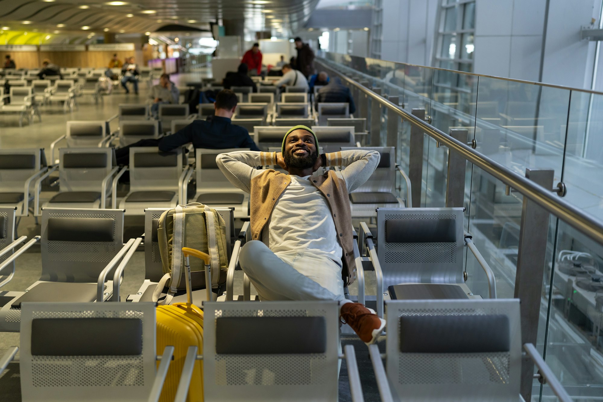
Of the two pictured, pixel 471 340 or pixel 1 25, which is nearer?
pixel 471 340

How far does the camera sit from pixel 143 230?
538 centimetres

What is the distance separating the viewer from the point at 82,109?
1652cm

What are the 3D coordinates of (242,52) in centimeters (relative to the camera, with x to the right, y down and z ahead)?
(-244, -617, 2270)

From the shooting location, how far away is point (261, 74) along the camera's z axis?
69.9ft

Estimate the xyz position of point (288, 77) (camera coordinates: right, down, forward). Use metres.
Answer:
(-0.26, -2.48, 11.05)

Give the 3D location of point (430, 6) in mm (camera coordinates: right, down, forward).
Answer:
(4550, -6833, 19266)

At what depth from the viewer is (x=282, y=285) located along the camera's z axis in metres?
2.34

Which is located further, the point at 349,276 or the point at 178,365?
the point at 349,276

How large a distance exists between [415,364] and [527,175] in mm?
858

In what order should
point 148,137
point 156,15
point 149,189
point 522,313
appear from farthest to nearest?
1. point 156,15
2. point 148,137
3. point 149,189
4. point 522,313

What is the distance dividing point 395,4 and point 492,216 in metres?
17.3

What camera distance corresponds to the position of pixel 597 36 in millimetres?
8906

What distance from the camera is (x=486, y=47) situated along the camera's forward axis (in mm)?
10391

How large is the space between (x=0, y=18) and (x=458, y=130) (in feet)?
65.3

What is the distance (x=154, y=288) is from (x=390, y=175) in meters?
2.30

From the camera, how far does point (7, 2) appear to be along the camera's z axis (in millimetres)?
13891

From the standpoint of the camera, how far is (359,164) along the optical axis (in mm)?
3109

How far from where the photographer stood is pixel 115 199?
15.2 feet

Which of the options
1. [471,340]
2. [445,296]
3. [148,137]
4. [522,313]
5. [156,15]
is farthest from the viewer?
[156,15]

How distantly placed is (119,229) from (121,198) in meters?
2.71

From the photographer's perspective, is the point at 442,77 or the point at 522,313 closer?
the point at 522,313

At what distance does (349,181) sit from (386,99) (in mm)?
3406
